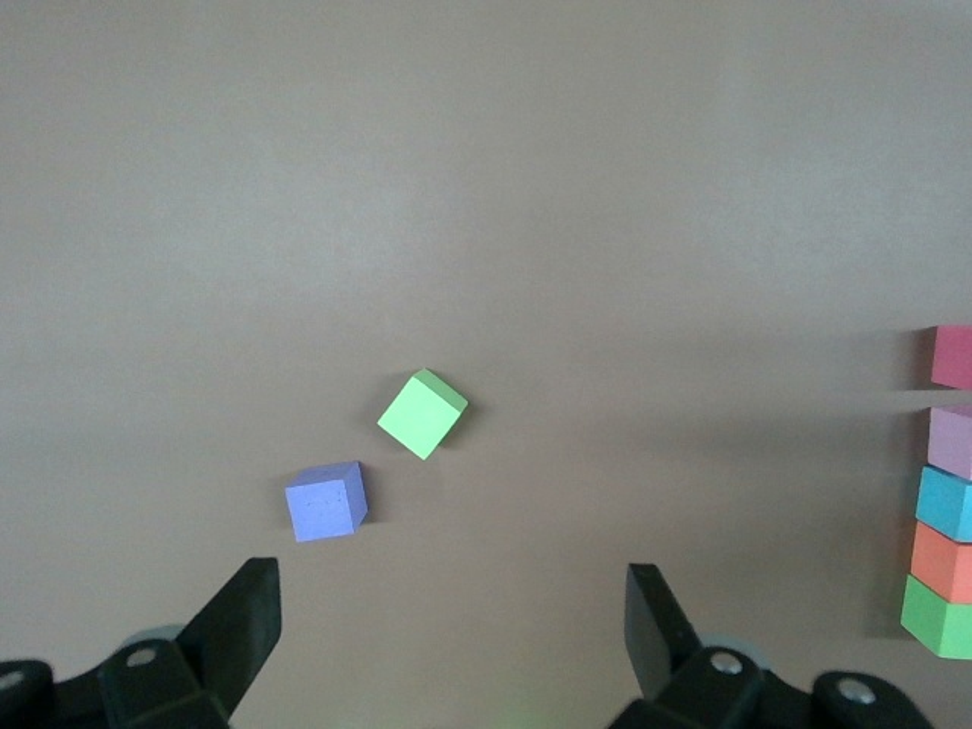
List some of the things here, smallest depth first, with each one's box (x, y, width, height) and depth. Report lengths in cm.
- green cube: [378, 369, 90, 91]; 57.3 cm
- green cube: [902, 574, 70, 85]; 59.1 cm
- light blue cube: [286, 462, 82, 80]; 59.4 cm

